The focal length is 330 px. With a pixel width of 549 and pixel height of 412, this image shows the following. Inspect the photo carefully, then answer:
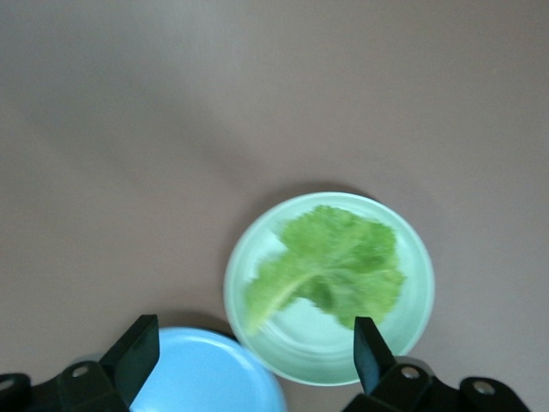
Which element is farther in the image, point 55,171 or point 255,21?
point 55,171

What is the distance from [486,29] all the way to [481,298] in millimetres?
264

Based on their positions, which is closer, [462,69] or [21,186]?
[462,69]

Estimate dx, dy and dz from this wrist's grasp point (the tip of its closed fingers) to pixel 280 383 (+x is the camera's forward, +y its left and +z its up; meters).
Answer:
(0.199, -0.014, -0.128)

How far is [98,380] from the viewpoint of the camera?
4.06 inches

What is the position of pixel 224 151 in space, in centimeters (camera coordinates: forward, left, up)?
(32.8, 5.2, 5.7)

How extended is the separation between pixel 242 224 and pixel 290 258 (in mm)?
60

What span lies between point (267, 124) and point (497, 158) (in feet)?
0.75

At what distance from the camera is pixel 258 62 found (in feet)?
1.03

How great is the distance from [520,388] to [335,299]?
9.26 inches

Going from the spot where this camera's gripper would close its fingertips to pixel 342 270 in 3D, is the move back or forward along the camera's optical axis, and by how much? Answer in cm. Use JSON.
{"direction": "forward", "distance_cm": 16.3}

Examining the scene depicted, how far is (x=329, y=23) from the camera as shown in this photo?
30.7 centimetres

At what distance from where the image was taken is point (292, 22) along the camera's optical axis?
307 mm

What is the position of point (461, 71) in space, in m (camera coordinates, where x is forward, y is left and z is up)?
(0.312, -0.174, 0.130)

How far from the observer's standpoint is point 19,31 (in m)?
0.31

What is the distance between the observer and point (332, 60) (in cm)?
31.2

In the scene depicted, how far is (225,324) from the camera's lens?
1.175 ft

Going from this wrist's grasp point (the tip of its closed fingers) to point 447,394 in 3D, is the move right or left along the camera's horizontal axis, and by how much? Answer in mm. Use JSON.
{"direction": "right", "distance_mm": 63}

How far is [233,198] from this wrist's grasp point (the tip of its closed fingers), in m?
0.19

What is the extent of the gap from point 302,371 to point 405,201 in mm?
204

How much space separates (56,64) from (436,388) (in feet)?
1.28

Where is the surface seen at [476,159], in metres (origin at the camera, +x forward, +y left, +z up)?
(0.324, -0.196, 0.050)

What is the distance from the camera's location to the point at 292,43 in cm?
31.0

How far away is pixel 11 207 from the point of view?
339 mm
